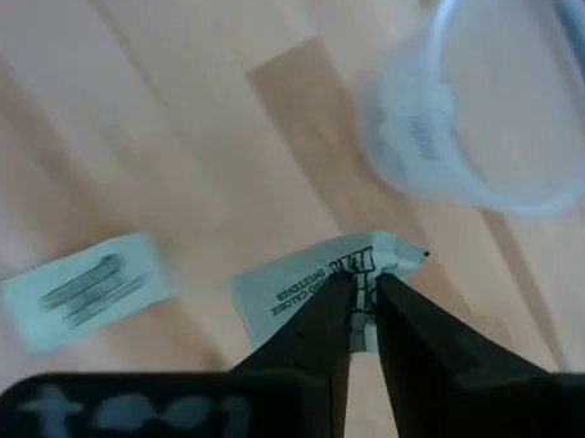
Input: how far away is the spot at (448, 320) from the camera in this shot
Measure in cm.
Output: I'd estimate 7.5 centimeters.
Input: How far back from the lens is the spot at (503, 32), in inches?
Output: Looks like 10.6 inches.
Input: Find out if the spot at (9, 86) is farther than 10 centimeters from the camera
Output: Yes
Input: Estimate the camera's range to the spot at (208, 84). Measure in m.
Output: It's 0.207 meters away.
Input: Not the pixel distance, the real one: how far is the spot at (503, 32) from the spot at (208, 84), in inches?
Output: It comes to 8.0 inches.
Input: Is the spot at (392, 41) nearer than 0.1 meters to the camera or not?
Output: No
